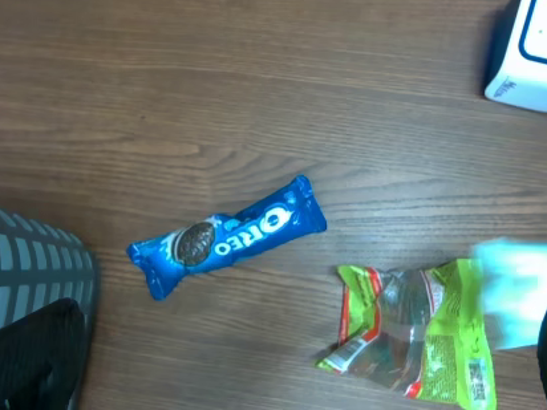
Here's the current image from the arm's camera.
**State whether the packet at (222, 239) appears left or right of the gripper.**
left

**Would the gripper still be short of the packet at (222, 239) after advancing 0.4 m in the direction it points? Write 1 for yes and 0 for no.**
0

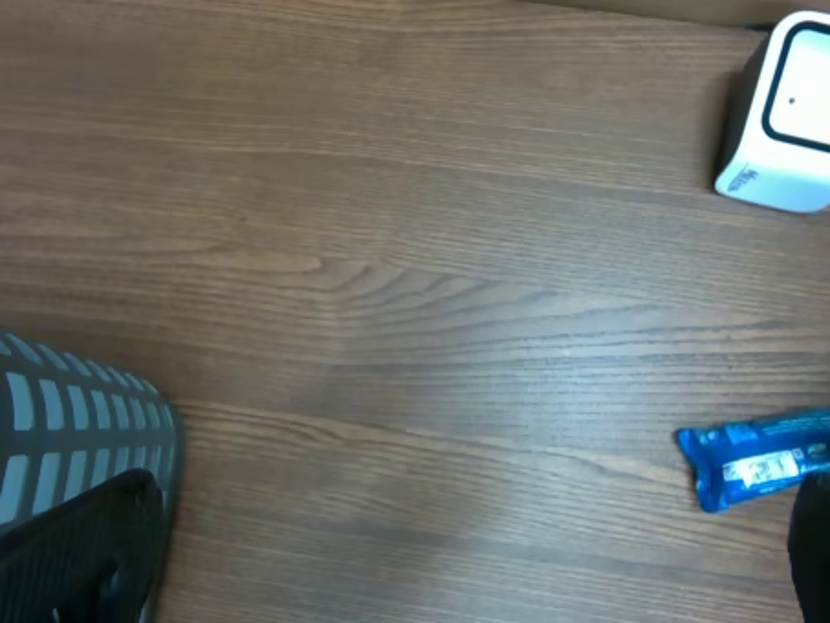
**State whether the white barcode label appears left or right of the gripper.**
right

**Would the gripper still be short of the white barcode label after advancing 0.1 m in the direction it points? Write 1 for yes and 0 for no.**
1

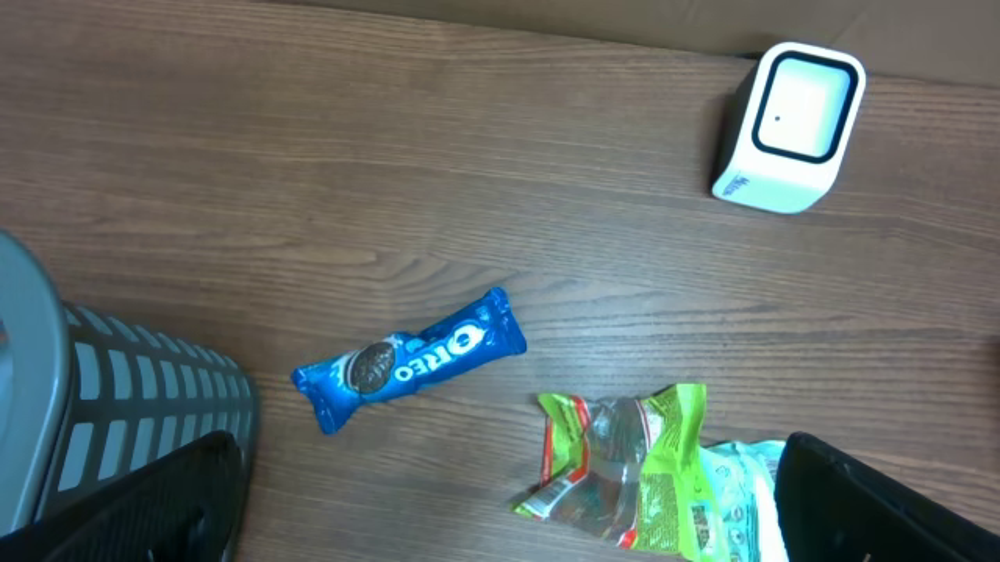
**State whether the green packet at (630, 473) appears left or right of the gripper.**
right

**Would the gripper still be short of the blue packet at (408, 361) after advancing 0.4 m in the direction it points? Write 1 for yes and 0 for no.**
0

